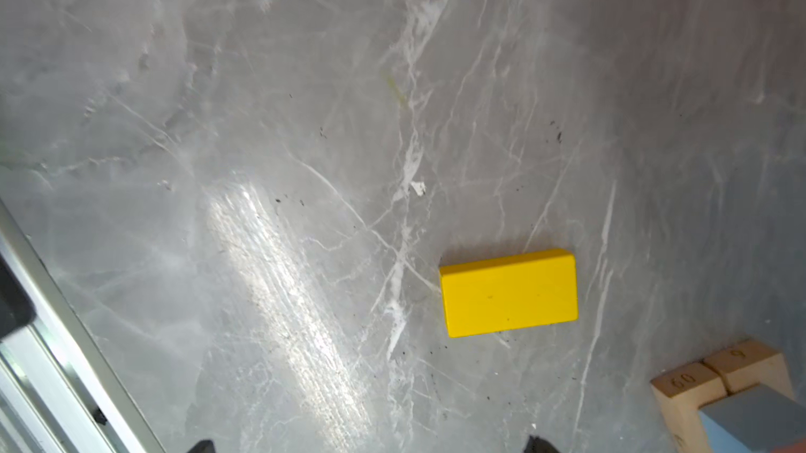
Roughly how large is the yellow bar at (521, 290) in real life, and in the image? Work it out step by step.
Physical span ≈ 6.2 cm
Edges: (442, 302), (577, 283)
Span in the image = √((577 − 442)² + (302 − 283)²) = 136 px
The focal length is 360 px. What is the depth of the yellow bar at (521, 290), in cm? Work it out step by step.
Depth = focal length × physical span ÷ span in the image = 360 × 6.2 ÷ 136 = 16.4 cm
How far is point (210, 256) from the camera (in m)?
0.188
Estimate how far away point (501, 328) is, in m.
0.171
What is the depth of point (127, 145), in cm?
17.9
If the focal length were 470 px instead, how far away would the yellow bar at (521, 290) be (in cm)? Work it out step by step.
Depth = focal length × physical span ÷ span in the image = 470 × 6.2 ÷ 136 = 21.4 cm
